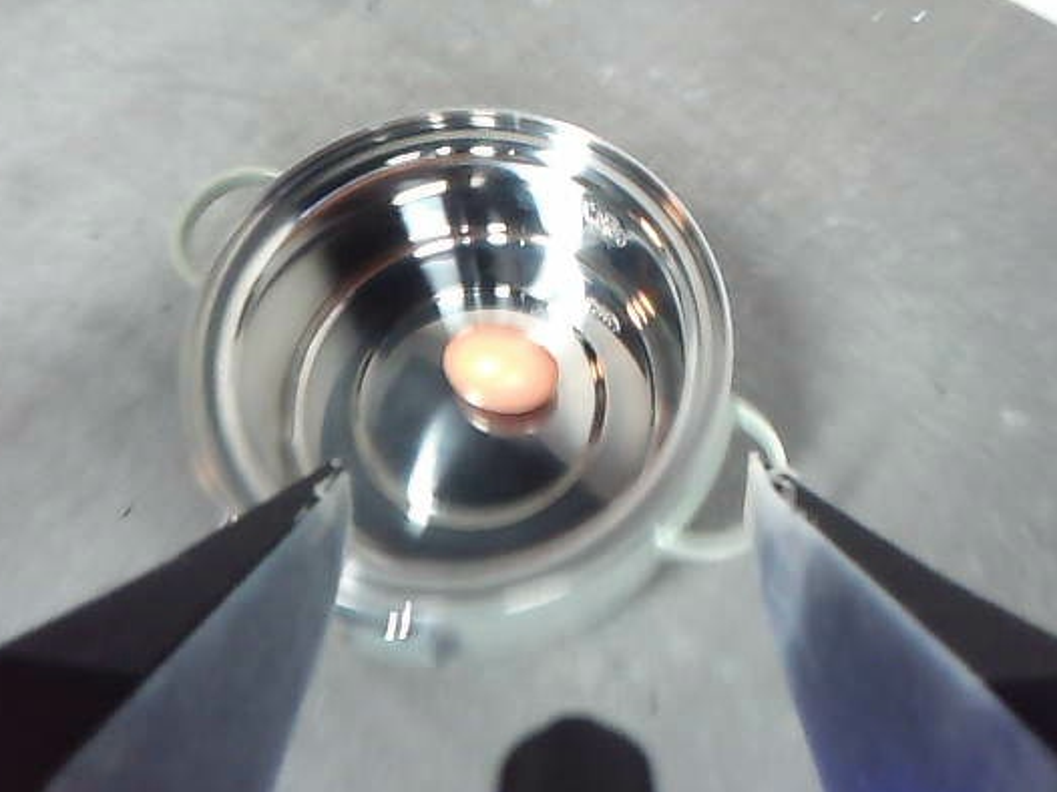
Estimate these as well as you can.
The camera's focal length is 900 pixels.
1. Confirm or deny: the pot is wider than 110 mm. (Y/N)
Y
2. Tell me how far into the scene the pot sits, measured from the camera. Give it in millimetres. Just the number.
452
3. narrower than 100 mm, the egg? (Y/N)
Y
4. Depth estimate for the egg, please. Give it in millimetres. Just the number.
433
